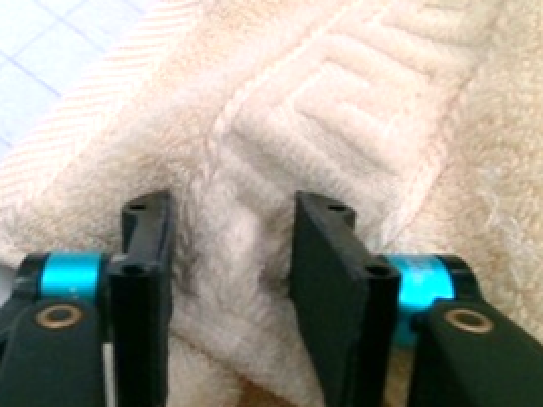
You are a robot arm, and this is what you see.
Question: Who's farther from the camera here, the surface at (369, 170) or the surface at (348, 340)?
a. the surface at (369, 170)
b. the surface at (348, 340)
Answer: a

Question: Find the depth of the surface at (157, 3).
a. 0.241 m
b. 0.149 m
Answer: b

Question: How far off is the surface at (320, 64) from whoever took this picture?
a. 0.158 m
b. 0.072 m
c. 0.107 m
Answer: a

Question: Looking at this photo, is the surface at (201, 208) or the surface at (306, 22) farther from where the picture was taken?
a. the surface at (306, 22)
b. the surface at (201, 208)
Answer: a

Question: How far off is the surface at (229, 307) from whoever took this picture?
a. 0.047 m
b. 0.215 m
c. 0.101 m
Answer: c

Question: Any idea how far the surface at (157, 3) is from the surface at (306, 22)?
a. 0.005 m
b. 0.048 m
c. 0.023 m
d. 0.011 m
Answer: b

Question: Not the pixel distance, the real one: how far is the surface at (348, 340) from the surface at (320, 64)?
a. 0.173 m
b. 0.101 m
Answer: b

